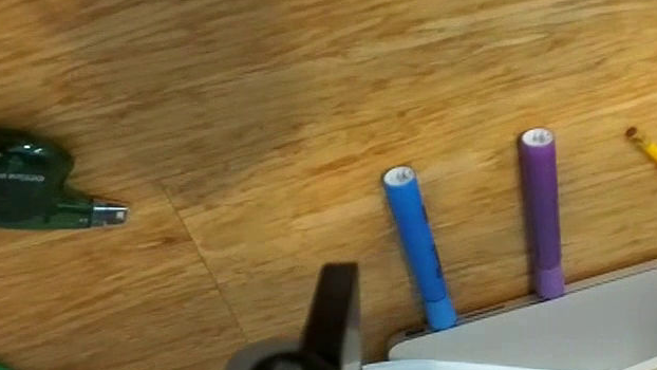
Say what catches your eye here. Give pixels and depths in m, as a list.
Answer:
- grey laptop [639, 315]: 0.480 m
- blue marker [420, 246]: 0.436 m
- purple marker [540, 213]: 0.429 m
- tan wooden shelf [375, 8]: 0.373 m

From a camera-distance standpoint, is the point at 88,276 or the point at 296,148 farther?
the point at 88,276

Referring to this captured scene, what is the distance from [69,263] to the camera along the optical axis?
0.449 meters

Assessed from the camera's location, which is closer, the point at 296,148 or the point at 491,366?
the point at 296,148

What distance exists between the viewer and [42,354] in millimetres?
486

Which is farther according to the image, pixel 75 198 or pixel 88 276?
pixel 88 276

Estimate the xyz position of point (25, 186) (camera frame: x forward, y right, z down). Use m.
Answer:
(0.395, -0.145, 0.001)

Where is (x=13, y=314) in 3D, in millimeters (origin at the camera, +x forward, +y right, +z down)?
(467, -179, 75)

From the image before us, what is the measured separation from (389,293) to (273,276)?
0.236 ft

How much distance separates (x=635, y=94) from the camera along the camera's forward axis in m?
0.404

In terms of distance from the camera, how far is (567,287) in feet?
1.553

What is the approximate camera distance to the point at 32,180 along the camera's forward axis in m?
0.394

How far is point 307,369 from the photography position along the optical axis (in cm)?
11.6

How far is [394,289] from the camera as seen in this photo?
1.553 feet

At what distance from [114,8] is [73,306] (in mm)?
185

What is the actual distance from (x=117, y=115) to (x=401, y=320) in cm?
21.3

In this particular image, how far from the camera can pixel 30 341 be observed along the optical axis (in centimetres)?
48.0

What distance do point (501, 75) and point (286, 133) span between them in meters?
0.115
